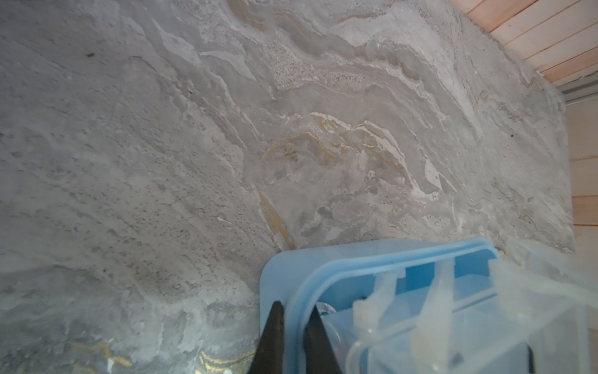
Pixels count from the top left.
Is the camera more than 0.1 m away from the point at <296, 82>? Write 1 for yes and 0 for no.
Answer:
1
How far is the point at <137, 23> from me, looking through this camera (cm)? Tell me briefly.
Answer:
The estimated depth of the point at <137, 23> from the camera is 12.6 cm.
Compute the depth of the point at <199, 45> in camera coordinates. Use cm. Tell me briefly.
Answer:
The range from the camera to the point at <199, 45> is 13.9 cm.
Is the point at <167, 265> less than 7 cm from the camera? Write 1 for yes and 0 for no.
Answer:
0
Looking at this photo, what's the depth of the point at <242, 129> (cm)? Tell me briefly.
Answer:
The camera is separated from the point at <242, 129> by 14.7 cm.
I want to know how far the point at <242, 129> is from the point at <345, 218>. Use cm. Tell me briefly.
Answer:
As the crow flies, the point at <242, 129> to the point at <345, 218> is 10.6 cm.
